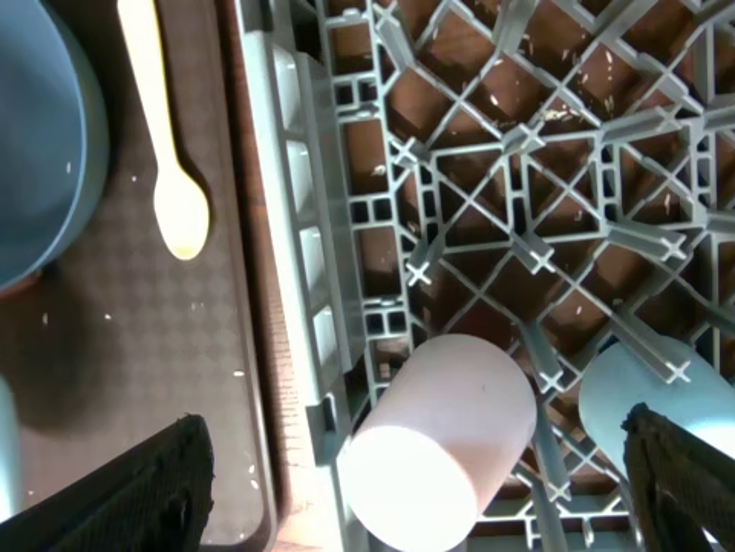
distance, fingertips to the yellow spoon	26.7 cm
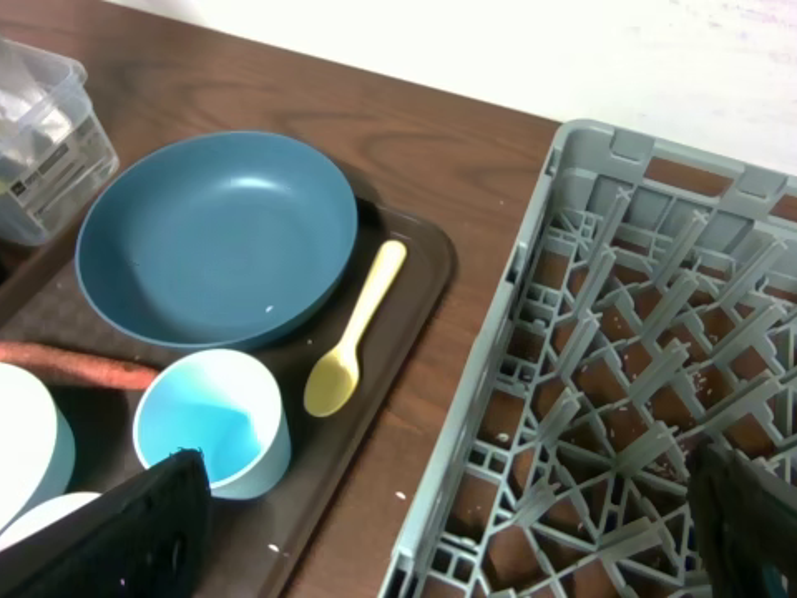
distance, fingertips to the brown serving tray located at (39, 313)	43.6 cm
